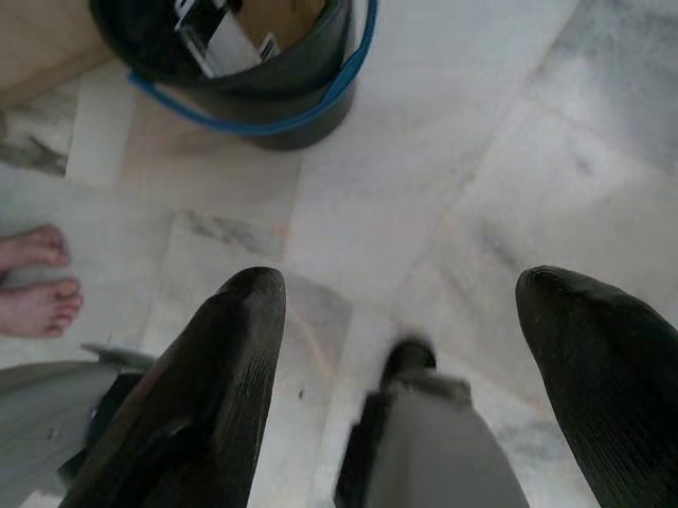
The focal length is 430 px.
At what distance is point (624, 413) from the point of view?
0.210 ft

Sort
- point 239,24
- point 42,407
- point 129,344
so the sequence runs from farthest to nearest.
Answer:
point 129,344 > point 239,24 > point 42,407

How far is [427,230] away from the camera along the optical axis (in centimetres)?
63.8

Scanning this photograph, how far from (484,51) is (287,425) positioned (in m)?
0.639

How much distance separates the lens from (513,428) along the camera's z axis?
597 millimetres

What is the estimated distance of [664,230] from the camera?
60.0 cm

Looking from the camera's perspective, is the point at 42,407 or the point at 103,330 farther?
the point at 103,330

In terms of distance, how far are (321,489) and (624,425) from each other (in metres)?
0.646

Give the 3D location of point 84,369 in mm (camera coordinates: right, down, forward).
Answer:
(-171, 82, 288)

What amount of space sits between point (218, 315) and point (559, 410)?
6.8 cm

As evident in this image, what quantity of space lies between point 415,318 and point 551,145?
0.324 m

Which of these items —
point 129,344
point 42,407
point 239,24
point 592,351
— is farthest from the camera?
point 129,344

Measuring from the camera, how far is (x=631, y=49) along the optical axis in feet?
2.051

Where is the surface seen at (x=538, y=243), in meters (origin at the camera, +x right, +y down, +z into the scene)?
(0.292, -0.008, 0.620)

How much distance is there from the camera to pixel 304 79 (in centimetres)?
44.6

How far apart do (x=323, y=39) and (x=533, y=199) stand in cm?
38.9

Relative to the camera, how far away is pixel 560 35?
2.097 feet

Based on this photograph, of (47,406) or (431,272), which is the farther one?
(431,272)

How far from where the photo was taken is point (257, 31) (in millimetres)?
543

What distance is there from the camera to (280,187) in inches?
26.42

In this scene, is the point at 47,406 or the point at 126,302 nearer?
the point at 47,406

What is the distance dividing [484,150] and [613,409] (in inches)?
24.54

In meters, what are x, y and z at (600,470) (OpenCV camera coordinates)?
(0.043, 0.037, 0.070)
